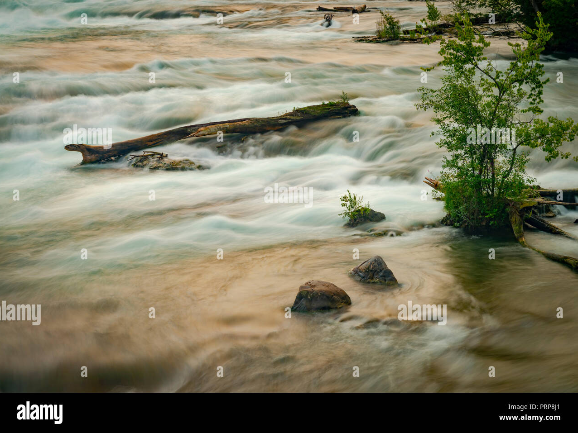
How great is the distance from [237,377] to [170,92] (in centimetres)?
1450

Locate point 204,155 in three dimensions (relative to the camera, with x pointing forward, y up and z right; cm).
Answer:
(1425, 159, -222)

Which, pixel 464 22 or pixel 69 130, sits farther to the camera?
pixel 69 130

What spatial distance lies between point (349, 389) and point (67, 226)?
22.9 ft

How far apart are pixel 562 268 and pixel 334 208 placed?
4.13 meters

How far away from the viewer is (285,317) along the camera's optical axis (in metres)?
6.52

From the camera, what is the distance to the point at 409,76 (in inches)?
766

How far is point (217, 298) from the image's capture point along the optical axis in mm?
7124

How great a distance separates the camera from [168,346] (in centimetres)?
607

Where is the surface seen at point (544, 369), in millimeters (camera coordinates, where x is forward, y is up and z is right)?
(5240, -1476, 2458)

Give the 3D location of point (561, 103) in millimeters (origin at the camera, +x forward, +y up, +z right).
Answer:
(15530, 3213, 7749)

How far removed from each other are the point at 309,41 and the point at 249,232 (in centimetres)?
1911

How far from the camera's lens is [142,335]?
246 inches

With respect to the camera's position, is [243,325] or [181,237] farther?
[181,237]

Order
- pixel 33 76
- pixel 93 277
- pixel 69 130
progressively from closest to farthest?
pixel 93 277, pixel 69 130, pixel 33 76

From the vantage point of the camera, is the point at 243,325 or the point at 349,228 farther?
the point at 349,228

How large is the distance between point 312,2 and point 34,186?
1181 inches

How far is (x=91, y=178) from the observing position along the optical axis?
42.6 feet

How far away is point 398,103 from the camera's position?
16472 mm

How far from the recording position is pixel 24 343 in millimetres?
6119

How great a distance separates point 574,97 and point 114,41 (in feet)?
67.0

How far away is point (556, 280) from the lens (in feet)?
23.8

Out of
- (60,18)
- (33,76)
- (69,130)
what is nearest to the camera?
(69,130)
